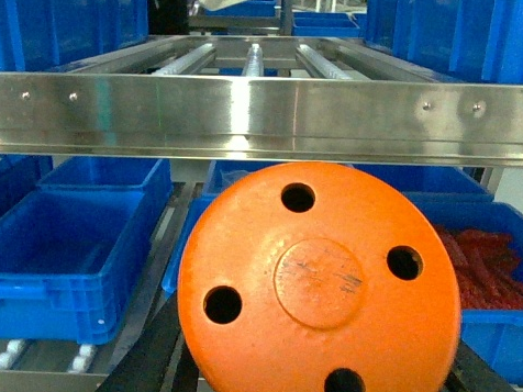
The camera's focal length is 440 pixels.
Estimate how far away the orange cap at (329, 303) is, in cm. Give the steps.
True size ~ 4.3 cm
Endpoints: (179, 303), (458, 303)
Size in the image = 458 - 179 = 279 px
Distance from the camera = focal length * true size / size in the image = 440 * 4.3 / 279 = 6.8 cm
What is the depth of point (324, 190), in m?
0.071
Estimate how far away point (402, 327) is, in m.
0.066
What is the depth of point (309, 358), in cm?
6.5
